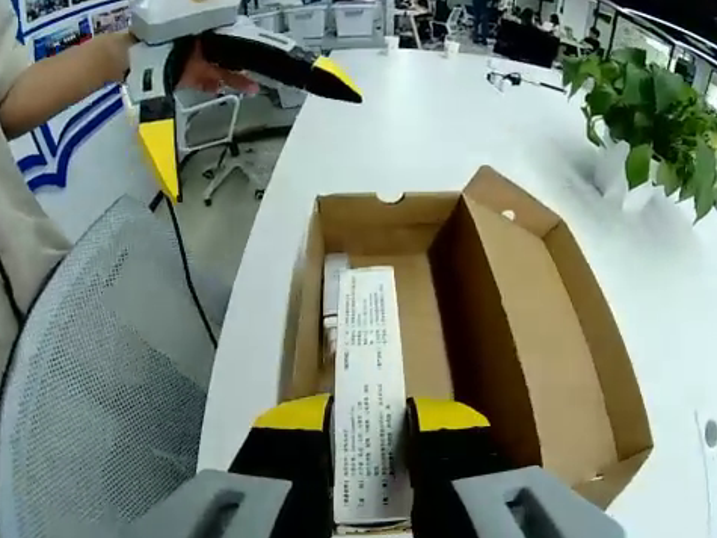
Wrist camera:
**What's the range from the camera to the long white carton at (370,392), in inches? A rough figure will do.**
5 in

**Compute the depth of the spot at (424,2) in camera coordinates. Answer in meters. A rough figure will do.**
3.92 m

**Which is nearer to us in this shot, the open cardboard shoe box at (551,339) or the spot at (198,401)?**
The open cardboard shoe box at (551,339)

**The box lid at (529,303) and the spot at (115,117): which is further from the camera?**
The spot at (115,117)

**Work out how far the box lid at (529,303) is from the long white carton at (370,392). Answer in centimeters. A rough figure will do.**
19 cm

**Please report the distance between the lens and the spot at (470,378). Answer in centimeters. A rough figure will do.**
27 cm

